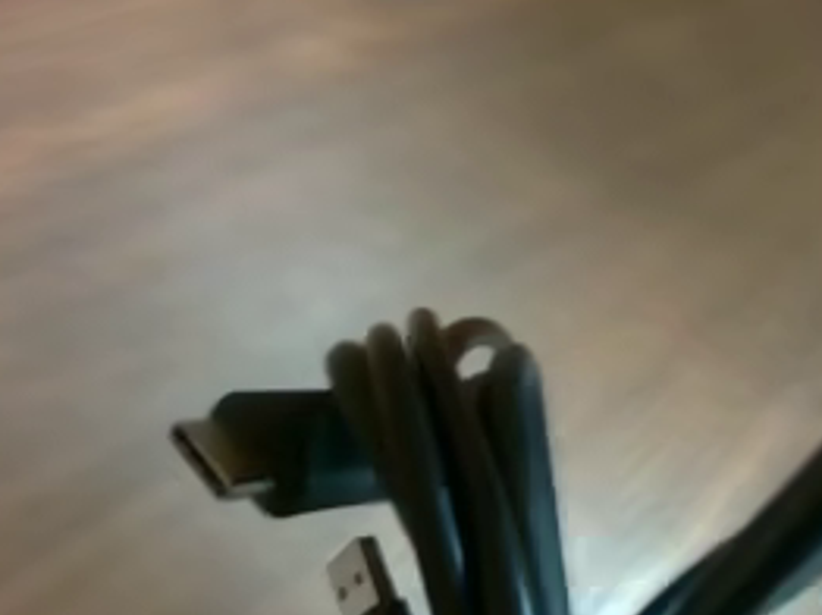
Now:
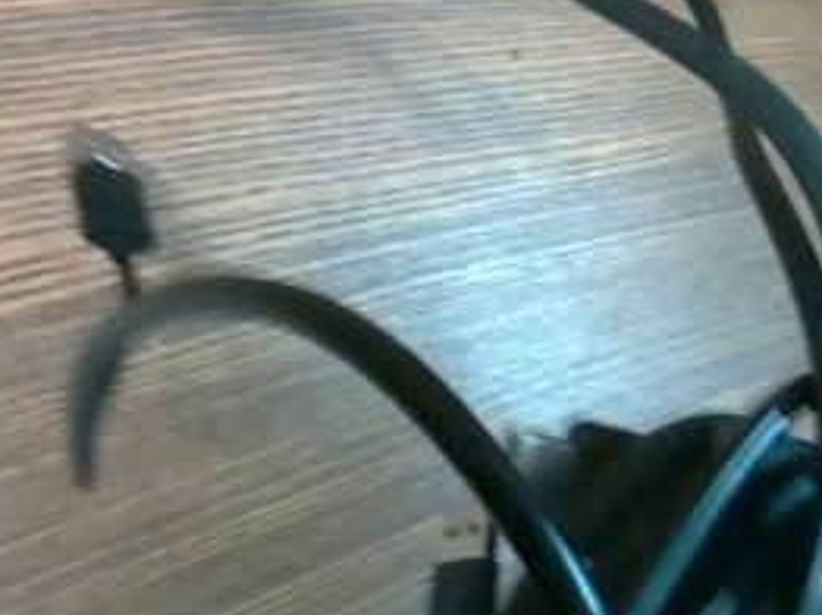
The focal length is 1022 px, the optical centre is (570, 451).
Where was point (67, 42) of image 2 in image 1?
out of view
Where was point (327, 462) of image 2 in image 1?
out of view
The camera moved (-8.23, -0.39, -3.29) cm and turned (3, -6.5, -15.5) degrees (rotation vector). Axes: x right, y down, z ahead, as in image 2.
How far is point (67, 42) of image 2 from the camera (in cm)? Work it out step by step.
Match in image 1: out of view, so can't triangulate
Estimated depth ≈ 22.2 cm
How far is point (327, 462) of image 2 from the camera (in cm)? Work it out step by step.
Match in image 1: out of view, so can't triangulate
Estimated depth ≈ 26.2 cm
